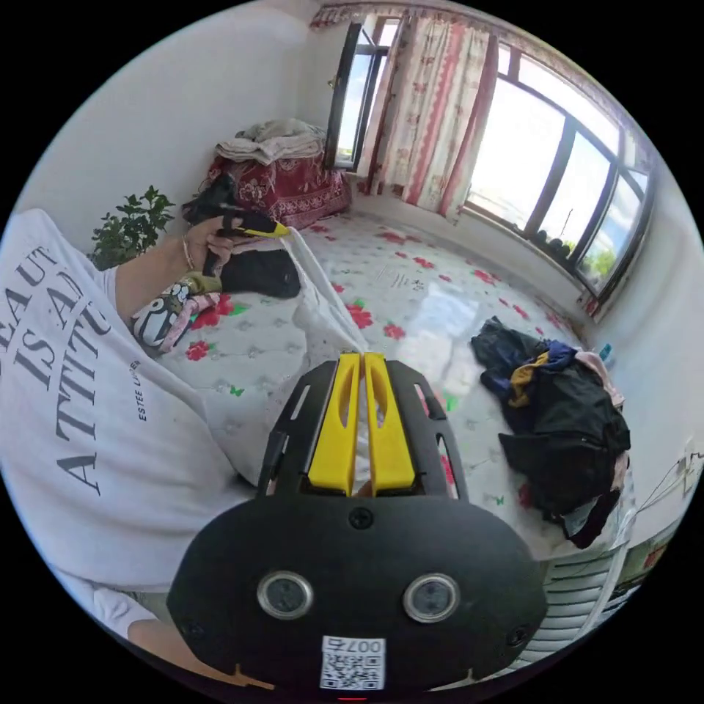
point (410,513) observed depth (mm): 44
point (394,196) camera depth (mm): 1314
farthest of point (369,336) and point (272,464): point (369,336)
